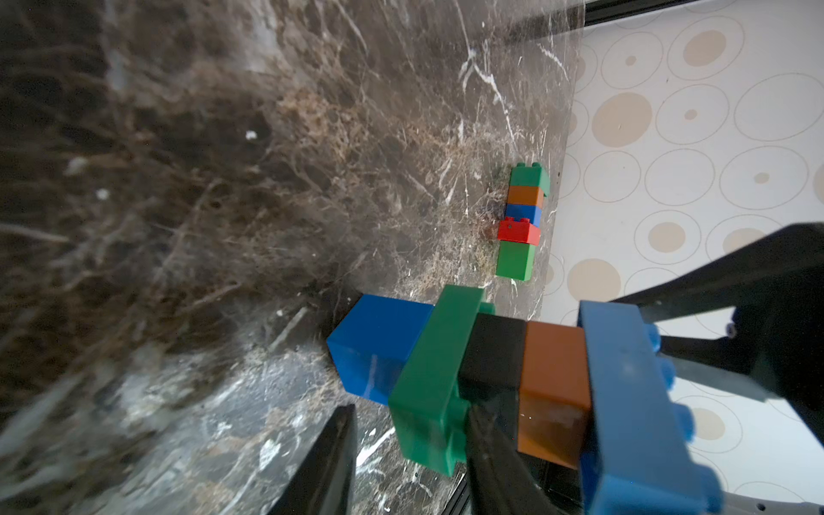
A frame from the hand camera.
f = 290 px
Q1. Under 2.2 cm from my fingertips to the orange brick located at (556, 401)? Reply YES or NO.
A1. NO

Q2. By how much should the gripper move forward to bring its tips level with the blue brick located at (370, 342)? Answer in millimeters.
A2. approx. 31 mm

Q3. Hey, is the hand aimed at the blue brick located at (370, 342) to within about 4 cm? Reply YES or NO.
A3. YES

